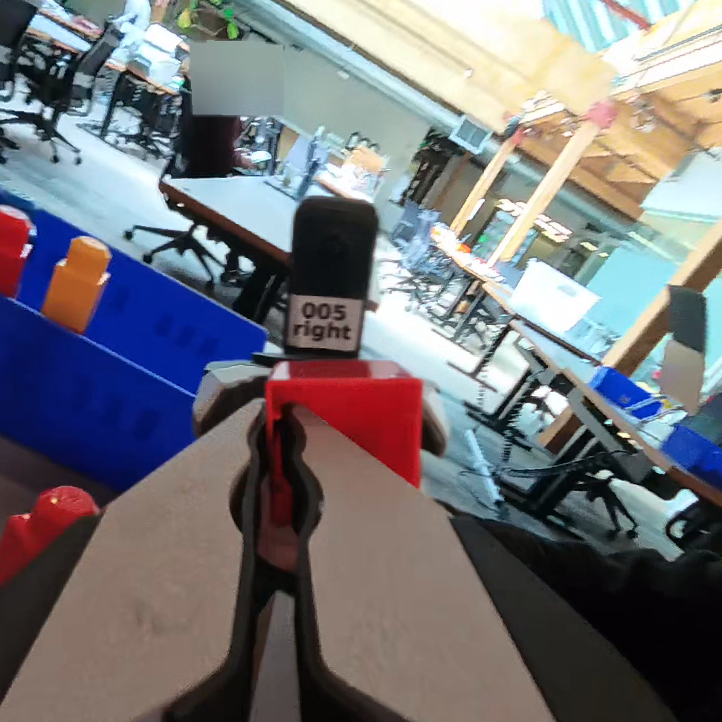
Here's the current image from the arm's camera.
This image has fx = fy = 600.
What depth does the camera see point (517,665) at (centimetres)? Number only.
7.0

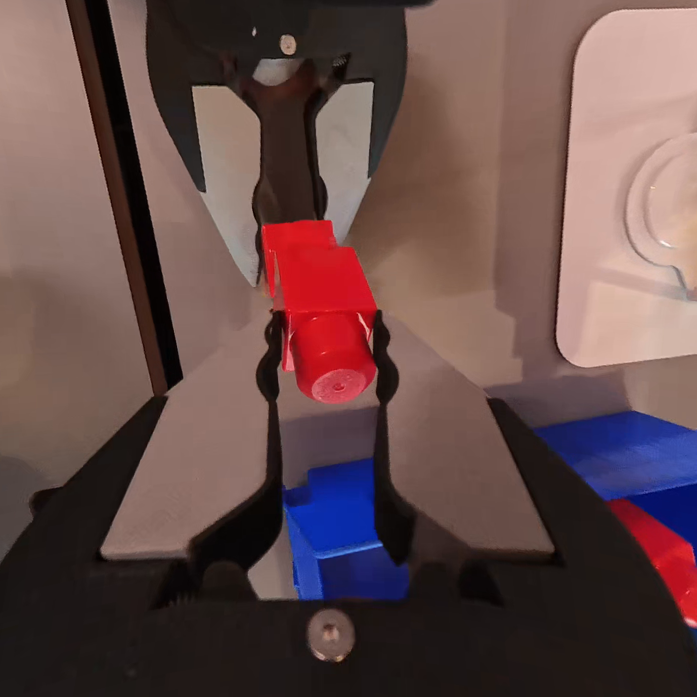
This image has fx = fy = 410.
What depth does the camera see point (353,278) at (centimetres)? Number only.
14.6

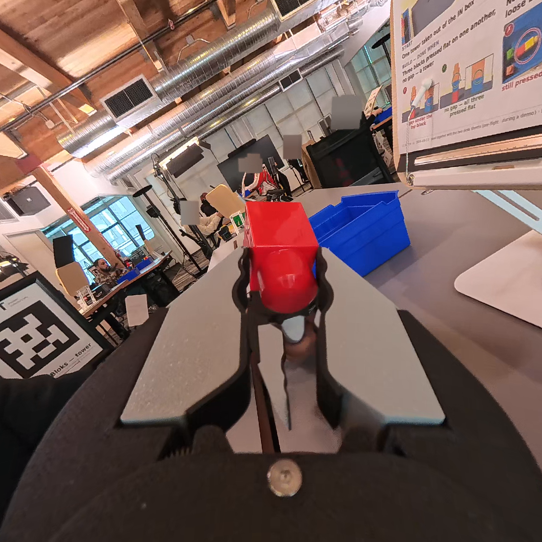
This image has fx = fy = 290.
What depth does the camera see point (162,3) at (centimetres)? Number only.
367.7

